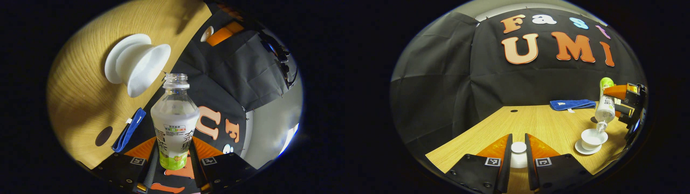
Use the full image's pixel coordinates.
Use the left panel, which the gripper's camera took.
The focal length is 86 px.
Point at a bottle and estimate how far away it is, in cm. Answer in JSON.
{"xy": [175, 121], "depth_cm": 7.8}
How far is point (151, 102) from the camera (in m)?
0.644
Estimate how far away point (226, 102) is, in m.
0.841
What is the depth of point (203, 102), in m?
0.733
